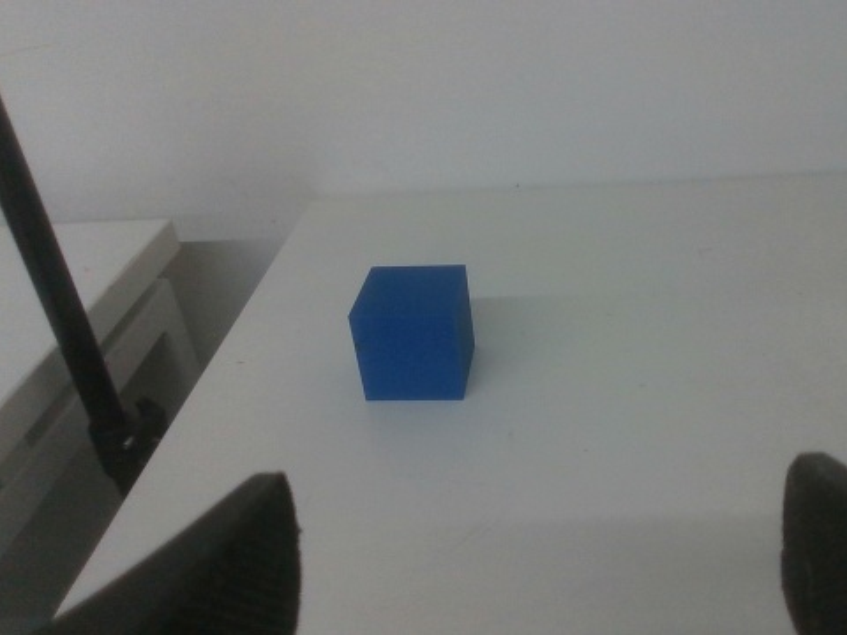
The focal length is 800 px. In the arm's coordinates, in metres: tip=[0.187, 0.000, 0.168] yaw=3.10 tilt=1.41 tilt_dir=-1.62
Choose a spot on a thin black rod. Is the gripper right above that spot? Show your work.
Thin black rod: at (37, 247)
Going straight down, the gripper lands: below the picture
Offset right in the picture ≈ -0.251 m
Offset up in the picture ≈ 0.289 m
Picture right, in the arm's axes = (cos(yaw), sin(yaw)) = (cos(3.10), sin(3.10)) = (-0.999, 0.042)
Picture up, in the arm's axes = (-sin(yaw), cos(yaw)) = (-0.042, -0.999)
Move = offset right × picture right + offset up × picture up = -0.251 × (-0.999, 0.042) + 0.289 × (-0.042, -0.999) = (0.239, -0.299) m
Target = tip + move = (0.187, 0.000) + (0.239, -0.299) = (0.426, -0.299) m
Distance to move = √(0.239² + (-0.299)²) = 0.383 m
Lined up (within 0.02 m)? 0.383 ≥ 0.02, so no
